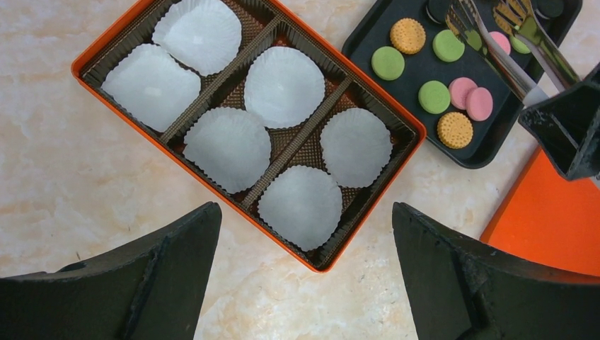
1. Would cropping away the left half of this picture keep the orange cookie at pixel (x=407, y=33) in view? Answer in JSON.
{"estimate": "yes"}
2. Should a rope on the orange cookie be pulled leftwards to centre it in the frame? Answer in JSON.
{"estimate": "yes"}
